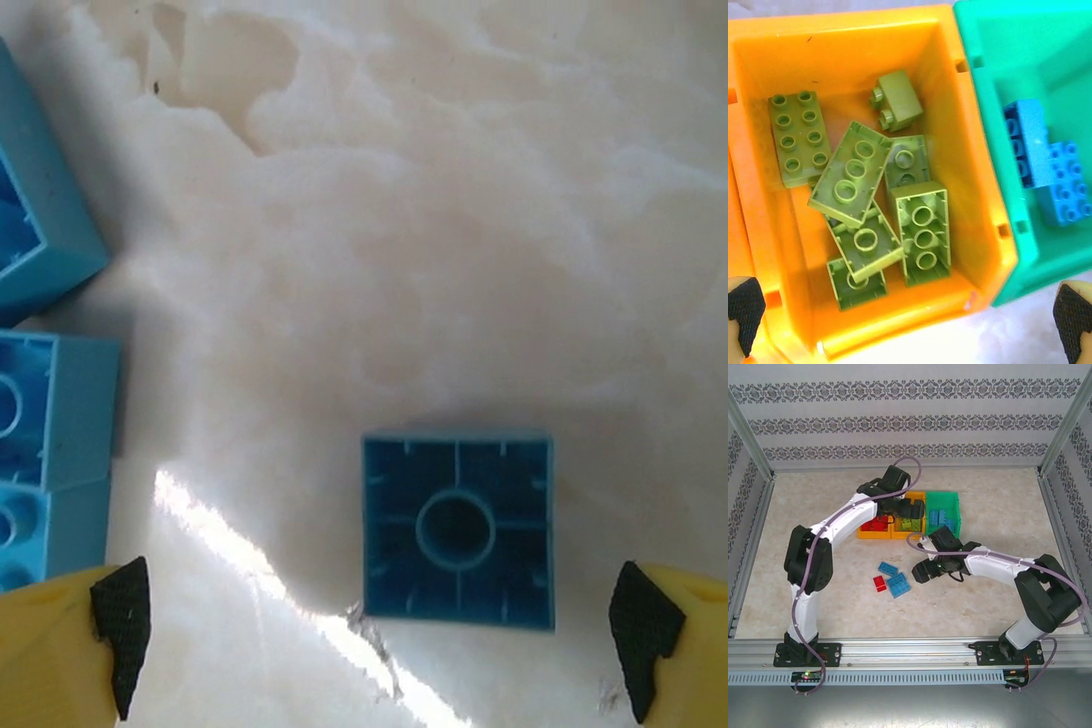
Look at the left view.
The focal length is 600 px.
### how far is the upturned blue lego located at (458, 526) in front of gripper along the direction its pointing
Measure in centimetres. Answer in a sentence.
The fingertips would come level with the upturned blue lego located at (458, 526) after a forward move of 1.5 centimetres.

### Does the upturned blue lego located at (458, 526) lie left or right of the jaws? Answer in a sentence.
The upturned blue lego located at (458, 526) lies to the gripper's right.

